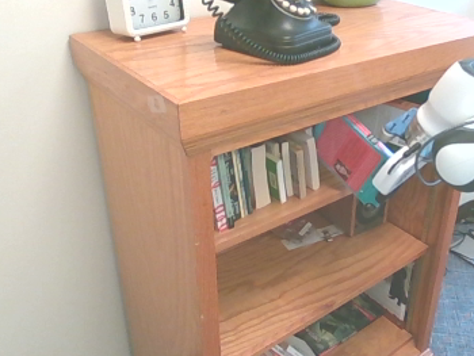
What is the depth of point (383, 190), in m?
0.938
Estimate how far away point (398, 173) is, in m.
0.910
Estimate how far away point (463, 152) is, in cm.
76.8
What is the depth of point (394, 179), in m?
0.917
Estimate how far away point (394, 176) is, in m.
0.915
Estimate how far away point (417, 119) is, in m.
0.913
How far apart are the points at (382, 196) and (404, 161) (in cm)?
16.5
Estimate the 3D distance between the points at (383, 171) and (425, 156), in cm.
7.7
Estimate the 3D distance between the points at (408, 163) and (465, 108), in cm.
13.1
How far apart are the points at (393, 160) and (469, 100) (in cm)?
15.8
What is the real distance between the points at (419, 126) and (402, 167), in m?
0.073
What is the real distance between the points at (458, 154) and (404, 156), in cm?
13.5
